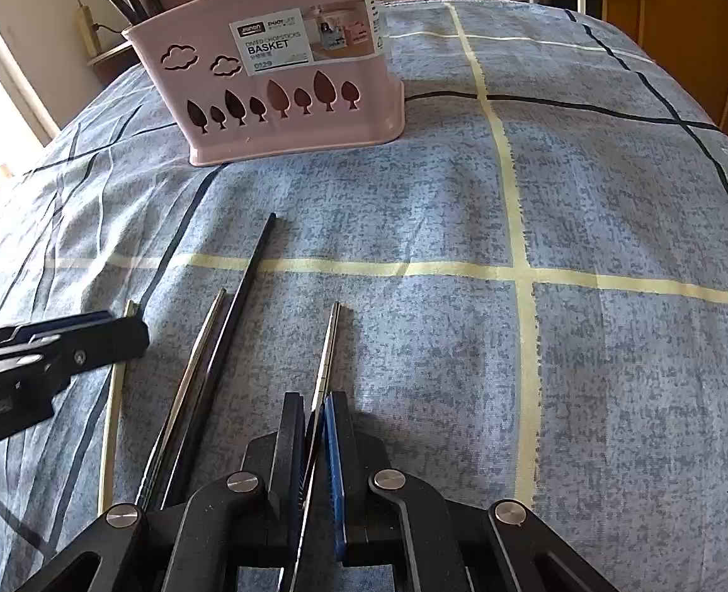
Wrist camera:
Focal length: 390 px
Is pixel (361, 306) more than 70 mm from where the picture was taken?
Yes.
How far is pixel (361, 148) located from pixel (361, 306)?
107 mm.
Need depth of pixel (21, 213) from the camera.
272 mm.
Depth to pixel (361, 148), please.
209 mm.
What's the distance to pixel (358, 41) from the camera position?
167 mm.
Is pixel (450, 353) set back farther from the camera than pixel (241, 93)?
No.
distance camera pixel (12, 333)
114 mm.
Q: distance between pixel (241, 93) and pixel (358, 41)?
75 mm.
